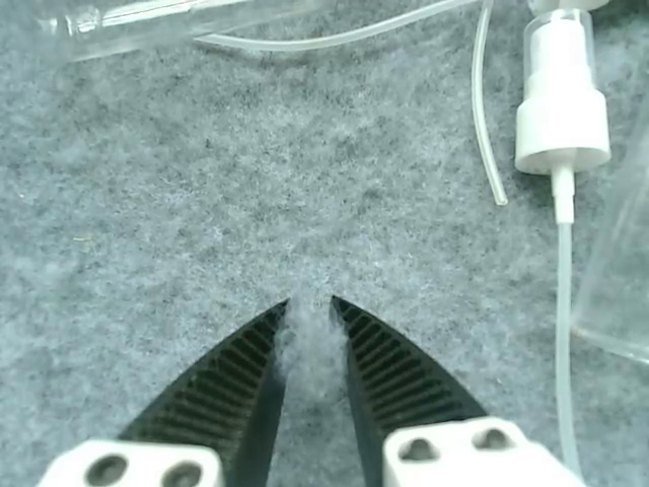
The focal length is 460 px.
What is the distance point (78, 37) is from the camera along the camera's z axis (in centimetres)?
14.9

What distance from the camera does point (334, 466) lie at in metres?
0.131

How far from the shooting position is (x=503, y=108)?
0.447ft

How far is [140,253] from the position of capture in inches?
5.55

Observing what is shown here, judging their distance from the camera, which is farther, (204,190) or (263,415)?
(204,190)

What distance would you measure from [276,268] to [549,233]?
0.262ft

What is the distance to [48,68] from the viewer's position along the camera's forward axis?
0.490ft

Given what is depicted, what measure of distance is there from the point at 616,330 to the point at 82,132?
170mm

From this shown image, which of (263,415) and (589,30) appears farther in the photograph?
(589,30)

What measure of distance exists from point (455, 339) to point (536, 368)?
2.3 cm

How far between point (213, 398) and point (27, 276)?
0.088 m

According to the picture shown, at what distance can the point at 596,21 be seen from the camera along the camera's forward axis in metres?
0.136

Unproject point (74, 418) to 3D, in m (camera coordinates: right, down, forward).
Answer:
(-0.075, 0.053, 0.137)

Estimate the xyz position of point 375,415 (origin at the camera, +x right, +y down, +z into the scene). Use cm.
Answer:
(1.0, 3.2, 8.5)

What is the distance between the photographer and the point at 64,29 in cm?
15.0

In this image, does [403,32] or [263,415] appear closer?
[263,415]

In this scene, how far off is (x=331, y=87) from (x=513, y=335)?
0.298 ft

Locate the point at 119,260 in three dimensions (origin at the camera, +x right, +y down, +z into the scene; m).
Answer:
(-0.063, 0.006, 0.141)

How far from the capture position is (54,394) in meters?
0.138

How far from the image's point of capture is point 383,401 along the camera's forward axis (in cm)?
8.9

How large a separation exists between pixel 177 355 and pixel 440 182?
0.094 meters
